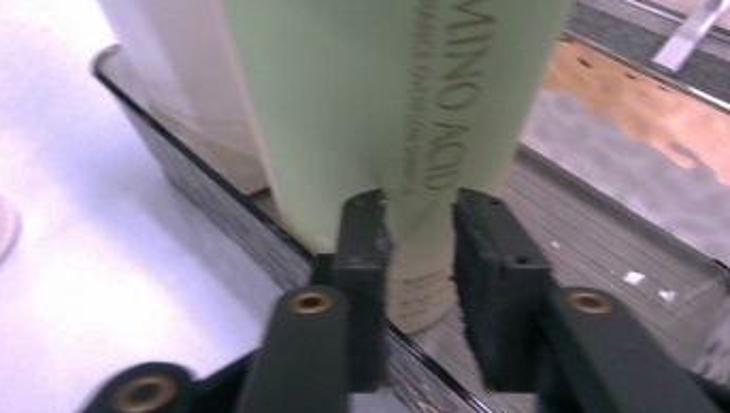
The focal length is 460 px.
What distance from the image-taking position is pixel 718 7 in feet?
4.109

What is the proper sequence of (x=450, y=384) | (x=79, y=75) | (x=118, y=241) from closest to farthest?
(x=450, y=384)
(x=118, y=241)
(x=79, y=75)

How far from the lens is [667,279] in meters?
0.211

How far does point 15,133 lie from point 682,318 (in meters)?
0.365

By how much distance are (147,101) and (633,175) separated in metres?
0.220

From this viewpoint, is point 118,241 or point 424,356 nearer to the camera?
point 424,356

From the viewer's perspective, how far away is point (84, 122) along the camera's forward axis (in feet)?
0.910

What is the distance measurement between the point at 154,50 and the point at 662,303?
0.234m

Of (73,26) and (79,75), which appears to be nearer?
(79,75)

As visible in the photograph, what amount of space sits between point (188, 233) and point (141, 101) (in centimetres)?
7.3

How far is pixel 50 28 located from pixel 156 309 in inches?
9.46

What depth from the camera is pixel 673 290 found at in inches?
8.18

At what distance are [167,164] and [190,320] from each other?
0.237 ft

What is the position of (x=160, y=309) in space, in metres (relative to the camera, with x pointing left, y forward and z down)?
(0.092, 0.213, 0.047)

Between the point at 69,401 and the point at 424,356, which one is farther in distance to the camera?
the point at 69,401

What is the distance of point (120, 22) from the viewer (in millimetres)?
157

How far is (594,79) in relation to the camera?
0.200 m

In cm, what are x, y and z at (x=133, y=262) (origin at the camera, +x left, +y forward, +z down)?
(11.1, 22.6, 2.7)

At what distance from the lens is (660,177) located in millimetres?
209

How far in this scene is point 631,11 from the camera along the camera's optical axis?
4.329ft

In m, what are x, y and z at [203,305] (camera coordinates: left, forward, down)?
(0.073, 0.213, 0.045)

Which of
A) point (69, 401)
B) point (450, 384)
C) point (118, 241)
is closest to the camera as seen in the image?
point (450, 384)

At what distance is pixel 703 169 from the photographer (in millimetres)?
192
